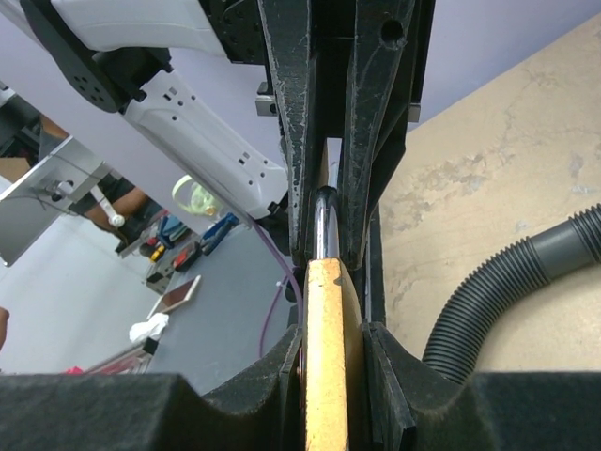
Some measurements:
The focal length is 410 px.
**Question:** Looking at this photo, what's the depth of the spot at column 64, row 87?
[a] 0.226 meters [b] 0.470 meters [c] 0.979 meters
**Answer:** [c]

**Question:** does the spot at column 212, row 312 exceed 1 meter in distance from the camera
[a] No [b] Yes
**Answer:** [a]

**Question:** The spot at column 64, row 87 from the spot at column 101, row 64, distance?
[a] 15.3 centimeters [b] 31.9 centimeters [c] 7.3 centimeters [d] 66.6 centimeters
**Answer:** [d]

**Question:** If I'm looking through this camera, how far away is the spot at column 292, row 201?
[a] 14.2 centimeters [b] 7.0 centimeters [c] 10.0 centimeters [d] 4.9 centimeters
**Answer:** [a]

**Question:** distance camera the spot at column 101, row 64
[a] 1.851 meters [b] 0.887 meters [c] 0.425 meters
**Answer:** [c]

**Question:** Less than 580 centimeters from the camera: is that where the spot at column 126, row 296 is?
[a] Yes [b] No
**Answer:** [a]

